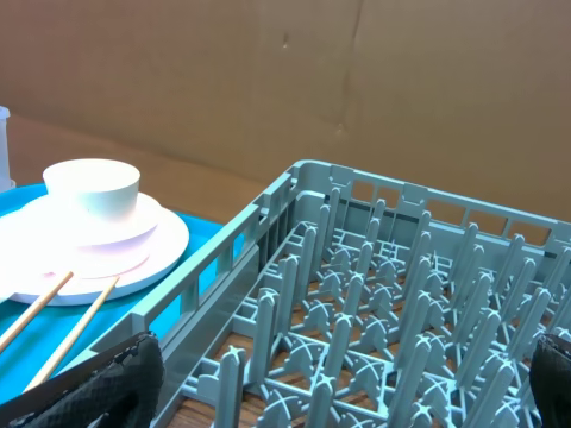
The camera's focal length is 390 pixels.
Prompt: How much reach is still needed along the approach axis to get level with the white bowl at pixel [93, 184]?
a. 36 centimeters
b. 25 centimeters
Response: b.

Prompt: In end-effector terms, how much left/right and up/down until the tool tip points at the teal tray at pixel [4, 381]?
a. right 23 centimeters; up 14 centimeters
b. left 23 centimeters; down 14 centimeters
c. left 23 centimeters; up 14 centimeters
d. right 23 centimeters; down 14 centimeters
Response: b.

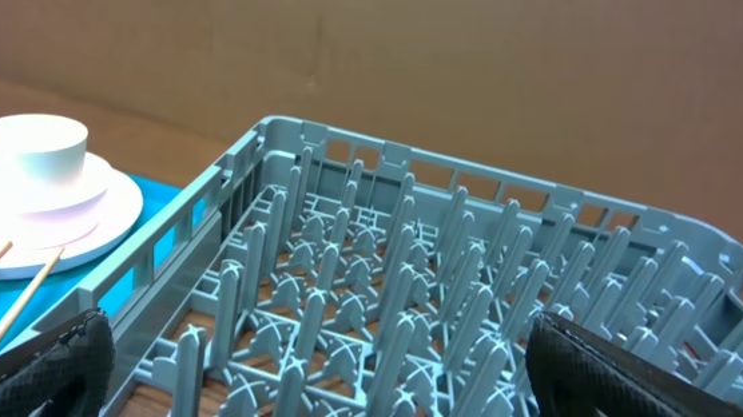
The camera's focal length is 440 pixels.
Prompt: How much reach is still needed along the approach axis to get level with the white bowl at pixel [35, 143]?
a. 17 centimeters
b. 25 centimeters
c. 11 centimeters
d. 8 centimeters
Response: b.

